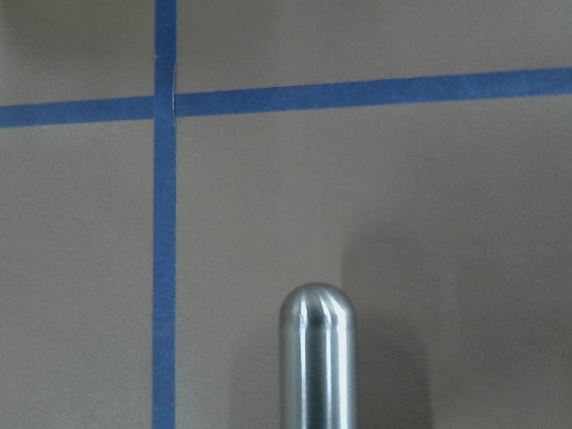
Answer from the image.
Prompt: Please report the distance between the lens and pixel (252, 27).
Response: 182 millimetres from the camera.

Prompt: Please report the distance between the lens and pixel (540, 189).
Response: 160 millimetres from the camera.

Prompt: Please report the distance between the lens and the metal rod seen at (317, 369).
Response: 137 millimetres from the camera.

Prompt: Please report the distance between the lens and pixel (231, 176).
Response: 181 millimetres from the camera.

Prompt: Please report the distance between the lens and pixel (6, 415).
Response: 193 millimetres from the camera.

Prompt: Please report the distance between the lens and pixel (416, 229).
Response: 167 millimetres from the camera.

